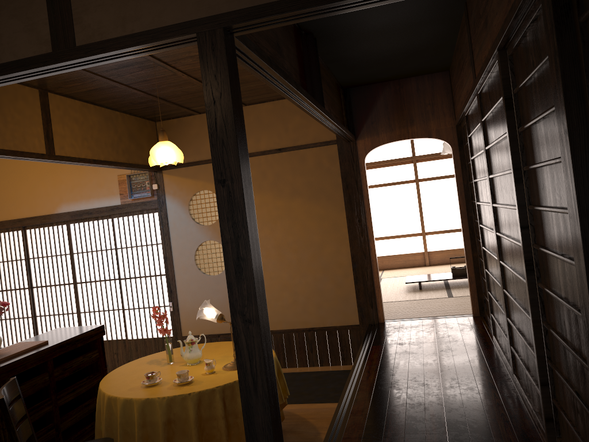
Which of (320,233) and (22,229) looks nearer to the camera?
(320,233)

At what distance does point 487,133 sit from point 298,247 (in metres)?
2.84

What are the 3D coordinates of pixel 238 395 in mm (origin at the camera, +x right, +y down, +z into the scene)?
(-368, 1254, 3377)

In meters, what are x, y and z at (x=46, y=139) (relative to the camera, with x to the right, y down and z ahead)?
(-2.07, -0.56, 4.26)

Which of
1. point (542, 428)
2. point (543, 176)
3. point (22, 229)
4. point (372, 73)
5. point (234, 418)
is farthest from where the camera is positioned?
point (22, 229)

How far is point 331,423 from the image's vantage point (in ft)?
10.3

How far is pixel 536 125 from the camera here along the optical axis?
2.22 meters

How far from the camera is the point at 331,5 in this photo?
1.72 m

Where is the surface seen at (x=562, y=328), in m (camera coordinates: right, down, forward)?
(1.17, 0.53, 2.22)

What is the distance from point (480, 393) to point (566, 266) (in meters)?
1.62

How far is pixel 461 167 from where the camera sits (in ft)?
17.4

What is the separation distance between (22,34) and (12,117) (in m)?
2.23

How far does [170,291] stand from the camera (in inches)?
242

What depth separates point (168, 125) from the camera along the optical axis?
611cm

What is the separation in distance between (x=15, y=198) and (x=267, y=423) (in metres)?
6.07

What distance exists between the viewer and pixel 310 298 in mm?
5736

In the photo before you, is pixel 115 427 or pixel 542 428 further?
pixel 115 427

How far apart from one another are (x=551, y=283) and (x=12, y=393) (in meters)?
3.06

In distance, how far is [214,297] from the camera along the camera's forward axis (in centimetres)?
601

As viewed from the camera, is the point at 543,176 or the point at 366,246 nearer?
the point at 543,176

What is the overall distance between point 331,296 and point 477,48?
3274 mm

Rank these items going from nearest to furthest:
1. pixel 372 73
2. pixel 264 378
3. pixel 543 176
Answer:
pixel 264 378 → pixel 543 176 → pixel 372 73

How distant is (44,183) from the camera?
654cm
